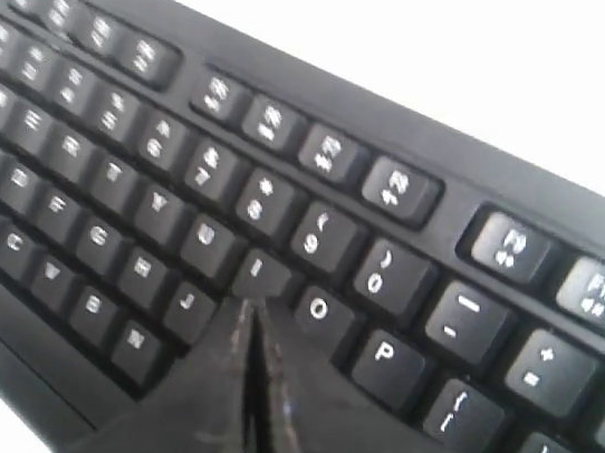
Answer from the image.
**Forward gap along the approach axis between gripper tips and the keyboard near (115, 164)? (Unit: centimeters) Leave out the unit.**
6.5

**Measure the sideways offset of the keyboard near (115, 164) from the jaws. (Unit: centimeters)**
left 4.2

